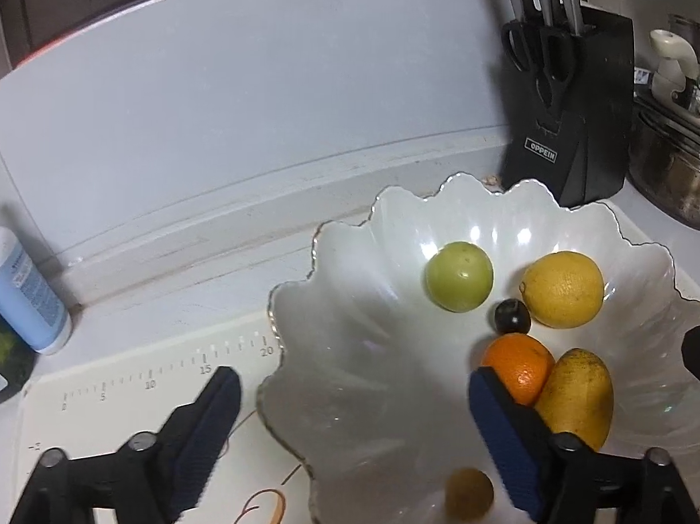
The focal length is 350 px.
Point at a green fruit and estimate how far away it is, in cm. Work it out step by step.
Position in the image: (459, 272)
Edge pixels: (459, 241), (459, 312)
Apparent span = 312 - 241 = 71 px
Actual span ≈ 4.9 cm
Distance = focal length × actual span / apparent span = 350 × 4.9 / 71 = 24.2 cm
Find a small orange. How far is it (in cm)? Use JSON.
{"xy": [522, 362], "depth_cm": 17.1}
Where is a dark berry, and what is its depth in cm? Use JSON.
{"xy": [512, 318], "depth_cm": 21.1}
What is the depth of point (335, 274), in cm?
22.9
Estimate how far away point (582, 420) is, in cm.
13.6
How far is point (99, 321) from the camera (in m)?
0.281
